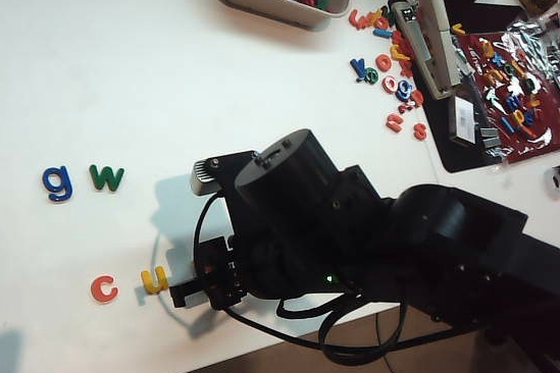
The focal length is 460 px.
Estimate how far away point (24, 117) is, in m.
0.44
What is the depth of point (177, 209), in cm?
48.2
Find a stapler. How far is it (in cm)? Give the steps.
Position in the image: (422, 23)
Edges: (417, 4), (448, 96)
Span in pixels = sqrt((448 - 417)^2 + (96 - 4)^2) = 97 px
True span: about 14.3 cm
Distance = focal length * true span / span in pixels = 460 * 14.3 / 97 = 67.8 cm
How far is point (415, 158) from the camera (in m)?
0.66
